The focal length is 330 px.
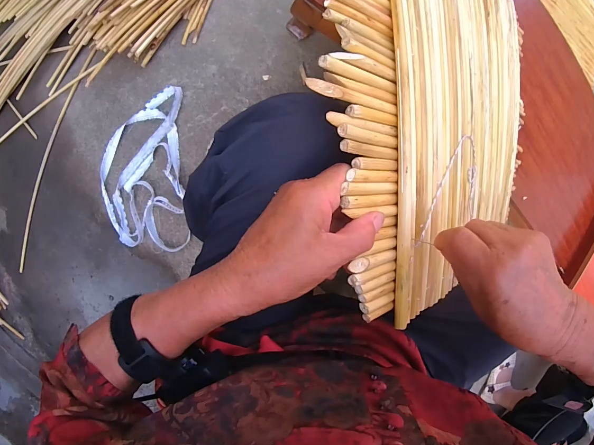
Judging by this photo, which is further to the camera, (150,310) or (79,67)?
(79,67)

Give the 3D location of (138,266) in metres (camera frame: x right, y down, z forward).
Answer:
(-0.350, 0.095, 0.650)

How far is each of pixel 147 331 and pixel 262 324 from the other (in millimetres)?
133

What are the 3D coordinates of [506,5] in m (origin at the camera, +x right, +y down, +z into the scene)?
(0.346, -0.375, 0.377)

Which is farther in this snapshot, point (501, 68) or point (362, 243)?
point (501, 68)

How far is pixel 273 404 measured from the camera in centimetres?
17.9

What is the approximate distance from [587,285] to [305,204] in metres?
0.887

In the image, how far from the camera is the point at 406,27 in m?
0.226

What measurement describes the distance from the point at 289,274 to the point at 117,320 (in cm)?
13.7

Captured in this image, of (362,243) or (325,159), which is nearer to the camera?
(362,243)

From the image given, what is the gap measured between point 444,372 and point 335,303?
0.614ft

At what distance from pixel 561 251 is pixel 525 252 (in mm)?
705

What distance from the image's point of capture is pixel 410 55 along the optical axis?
232mm

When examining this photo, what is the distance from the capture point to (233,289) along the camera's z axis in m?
0.200

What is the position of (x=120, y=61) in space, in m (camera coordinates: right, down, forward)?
(-0.370, -0.324, 0.536)

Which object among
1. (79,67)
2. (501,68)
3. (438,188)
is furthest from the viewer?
(79,67)

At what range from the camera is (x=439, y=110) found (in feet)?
0.886

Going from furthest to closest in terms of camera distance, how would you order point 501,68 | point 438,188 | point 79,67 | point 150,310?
point 79,67 > point 501,68 > point 438,188 > point 150,310

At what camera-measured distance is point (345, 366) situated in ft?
0.791

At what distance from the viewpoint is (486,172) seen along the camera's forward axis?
14.86 inches

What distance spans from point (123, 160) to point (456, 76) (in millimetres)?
597

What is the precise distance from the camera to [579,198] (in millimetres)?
604

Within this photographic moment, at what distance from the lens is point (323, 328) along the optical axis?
31.1 cm
